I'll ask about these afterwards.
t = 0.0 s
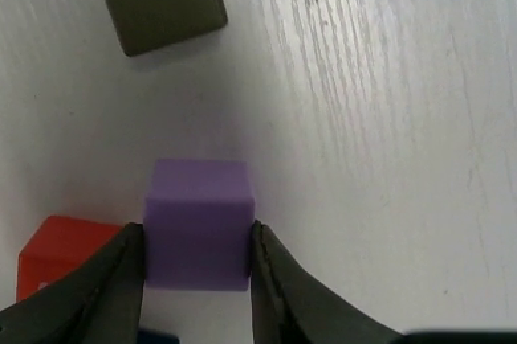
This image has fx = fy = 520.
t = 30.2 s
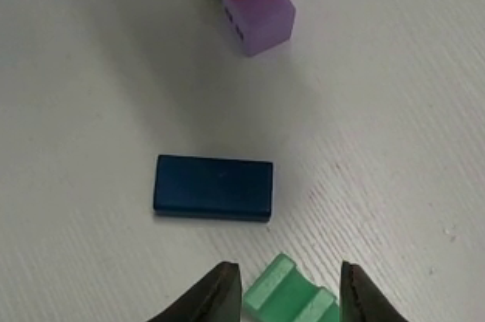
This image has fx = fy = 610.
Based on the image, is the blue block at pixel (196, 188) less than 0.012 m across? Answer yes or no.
No.
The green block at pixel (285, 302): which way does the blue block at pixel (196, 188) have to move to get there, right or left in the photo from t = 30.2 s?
Right.
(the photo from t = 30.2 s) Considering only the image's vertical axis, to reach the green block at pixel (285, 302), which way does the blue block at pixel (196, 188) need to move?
Down.
